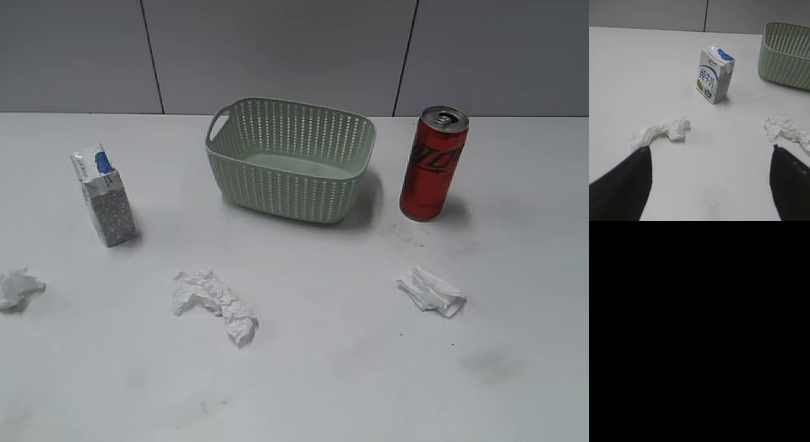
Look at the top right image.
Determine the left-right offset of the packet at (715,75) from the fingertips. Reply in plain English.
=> The lateral shift required before the jaws line up with the packet at (715,75) is 1.3cm right.
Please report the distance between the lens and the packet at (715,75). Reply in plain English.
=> The depth of the packet at (715,75) is 42.7cm.
